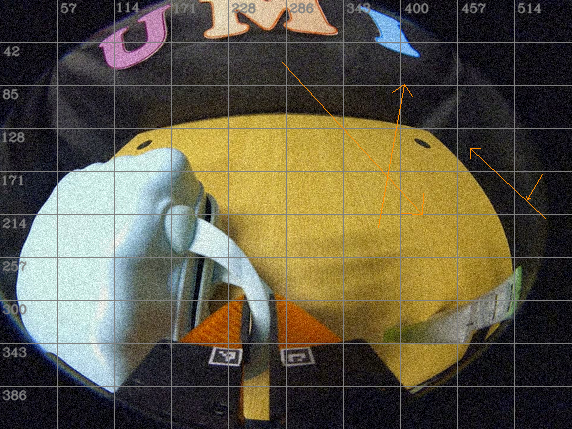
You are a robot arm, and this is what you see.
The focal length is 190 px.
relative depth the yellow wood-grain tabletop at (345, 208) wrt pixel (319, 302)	0.08 m
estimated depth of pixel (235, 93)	0.42 m
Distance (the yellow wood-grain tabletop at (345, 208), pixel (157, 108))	0.63 m
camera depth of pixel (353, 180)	0.31 m
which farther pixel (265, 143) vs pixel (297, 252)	pixel (265, 143)
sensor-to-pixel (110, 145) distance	0.47 m
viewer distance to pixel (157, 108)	0.41 m
